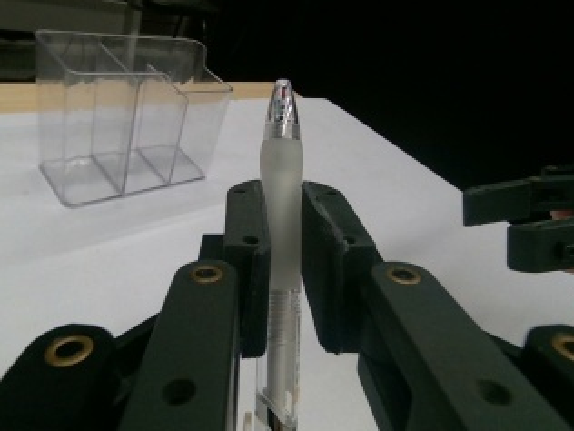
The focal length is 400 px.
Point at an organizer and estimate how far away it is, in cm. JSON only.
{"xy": [133, 97], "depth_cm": 25.5}
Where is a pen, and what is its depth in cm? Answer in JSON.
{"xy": [278, 153], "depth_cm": 10.5}
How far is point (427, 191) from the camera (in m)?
0.490
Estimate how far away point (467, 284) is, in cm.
36.2
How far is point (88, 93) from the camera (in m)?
0.234
